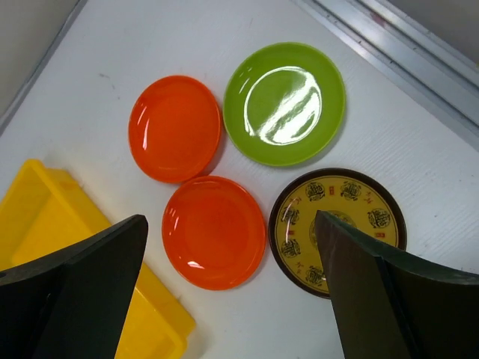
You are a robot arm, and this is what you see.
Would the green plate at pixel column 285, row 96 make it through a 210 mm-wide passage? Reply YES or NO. YES
